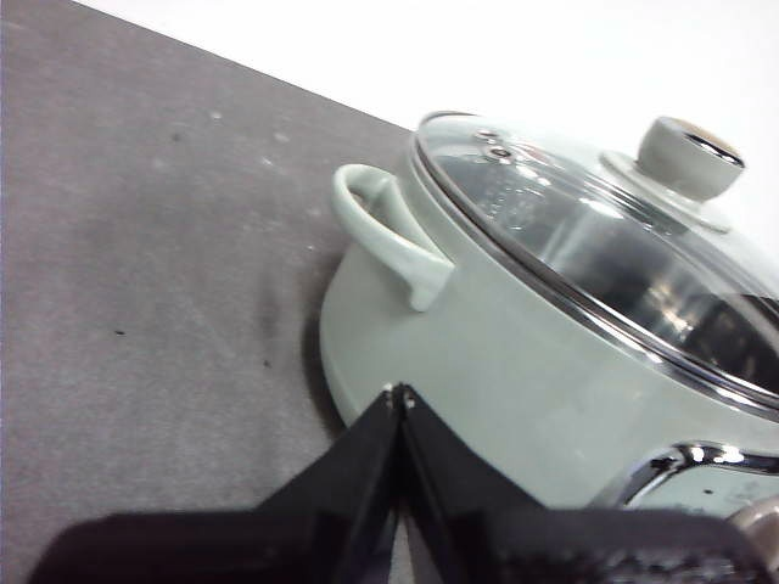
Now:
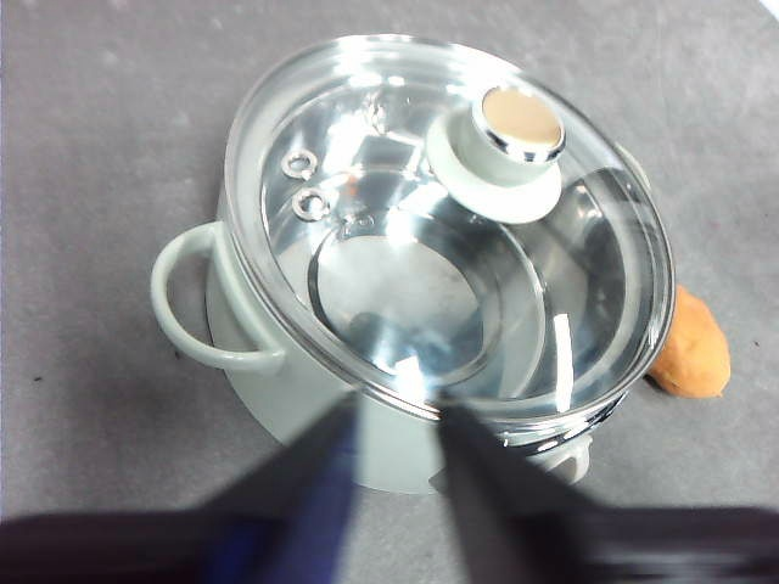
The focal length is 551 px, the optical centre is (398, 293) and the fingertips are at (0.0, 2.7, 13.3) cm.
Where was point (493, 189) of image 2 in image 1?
[674, 194]
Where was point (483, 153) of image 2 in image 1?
[676, 150]
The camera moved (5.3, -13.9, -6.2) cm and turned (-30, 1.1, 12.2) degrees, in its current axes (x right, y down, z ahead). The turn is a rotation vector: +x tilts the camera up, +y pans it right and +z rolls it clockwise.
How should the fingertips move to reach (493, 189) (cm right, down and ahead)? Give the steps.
In image 1: (674, 194)
Lens distortion: small
Without the rotation = (674, 194) rotated by (30, -1.1, -12.2) degrees = (675, -251)
Disparity in y = -251 − 189 = -440 px
Pixels from centre = -251 − 293 = -544 px
Depth = (focal length × move down − pixels from centre × move ahead) / disparity = (551 × (-13.9) − (-544) × (-6.2)) / (-440) = (-7658.9 − 3372.8) / (-440) = -11031.7 / (-440) = 25.1 cm
Right of the camera = (x − centre x) × depth / focal length = (493 − 398) × 25.1 / 551 = 4.3 cm
Down from the camera = (y − centre y) × depth / focal length = (189 − 293) × 25.1 / 551 = -4.7 cm
Offset = (right, down, depth) − fingertips = (4.3, -4.7, 25.1) − (0.0, 2.7, 13.3) = (4.3, -7.4, 11.8) cm
If I closed now, would that point be between the fingertips? no
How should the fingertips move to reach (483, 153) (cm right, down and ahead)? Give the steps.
In image 1: (676, 150)
Lens distortion: small
Without the rotation = (676, 150) rotated by (30, -1.1, -12.2) degrees = (681, -334)
Disparity in y = -334 − 153 = -487 px
Pixels from centre = -334 − 293 = -627 px
Depth = (focal length × move down − pixels from centre × move ahead) / disparity = (551 × (-13.9) − (-627) × (-6.2)) / (-487) = (-7658.9 − 3887.4) / (-487) = -11546.3 / (-487) = 23.7 cm
Right of the camera = (x − centre x) × depth / focal length = (483 − 398) × 23.7 / 551 = 3.7 cm
Down from the camera = (y − centre y) × depth / focal length = (153 − 293) × 23.7 / 551 = -6.0 cm
Offset = (right, down, depth) − fingertips = (3.7, -6.0, 23.7) − (0.0, 2.7, 13.3) = (3.7, -8.7, 10.4) cm
If I closed now, would that point be between the fingertips? no
